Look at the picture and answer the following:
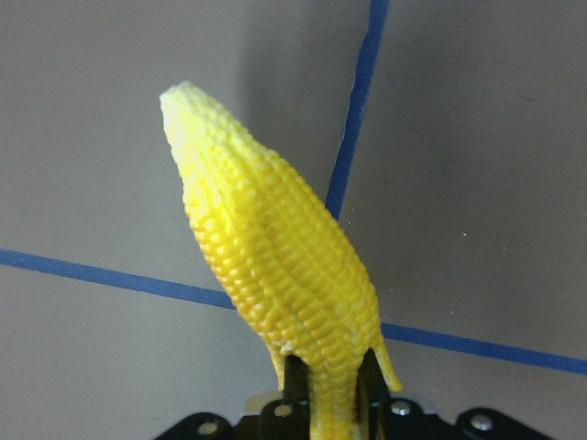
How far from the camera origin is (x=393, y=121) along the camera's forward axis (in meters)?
0.272

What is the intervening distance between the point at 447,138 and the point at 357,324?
16.9cm

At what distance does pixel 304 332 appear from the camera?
14.8cm

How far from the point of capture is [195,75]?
0.270 m

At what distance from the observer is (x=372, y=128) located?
0.893 feet

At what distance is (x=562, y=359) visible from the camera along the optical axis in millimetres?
290

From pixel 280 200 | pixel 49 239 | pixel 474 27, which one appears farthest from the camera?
pixel 49 239

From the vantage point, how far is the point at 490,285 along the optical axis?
0.281m

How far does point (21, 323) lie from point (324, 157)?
9.32 inches

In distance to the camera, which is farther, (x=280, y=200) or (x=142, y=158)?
(x=142, y=158)

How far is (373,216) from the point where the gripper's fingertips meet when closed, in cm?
13.9

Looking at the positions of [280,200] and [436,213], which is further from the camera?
[436,213]

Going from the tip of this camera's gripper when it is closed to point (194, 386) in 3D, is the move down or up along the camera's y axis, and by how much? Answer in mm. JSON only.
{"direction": "down", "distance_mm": 59}

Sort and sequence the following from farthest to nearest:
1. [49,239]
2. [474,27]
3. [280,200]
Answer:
[49,239]
[474,27]
[280,200]

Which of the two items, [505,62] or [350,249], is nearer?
[350,249]

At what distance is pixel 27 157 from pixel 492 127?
299 mm

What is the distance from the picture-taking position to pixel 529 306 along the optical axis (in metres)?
0.283

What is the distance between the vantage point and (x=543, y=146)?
27.1 cm

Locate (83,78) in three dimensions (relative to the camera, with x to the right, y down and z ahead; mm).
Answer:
(-134, -91, 268)

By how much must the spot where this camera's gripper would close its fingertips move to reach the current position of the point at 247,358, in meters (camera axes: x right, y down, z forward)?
(-0.046, 0.038, 0.136)

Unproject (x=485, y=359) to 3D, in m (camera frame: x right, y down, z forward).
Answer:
(0.130, 0.095, 0.291)

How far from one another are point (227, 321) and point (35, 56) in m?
0.207

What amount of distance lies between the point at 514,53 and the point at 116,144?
0.259 m

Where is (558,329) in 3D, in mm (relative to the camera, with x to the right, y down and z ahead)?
(177, 73, 286)

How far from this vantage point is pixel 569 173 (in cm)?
27.2

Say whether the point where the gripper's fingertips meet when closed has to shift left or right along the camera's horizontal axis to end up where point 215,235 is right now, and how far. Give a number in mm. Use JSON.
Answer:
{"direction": "left", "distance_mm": 40}

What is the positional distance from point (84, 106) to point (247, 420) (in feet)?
0.769
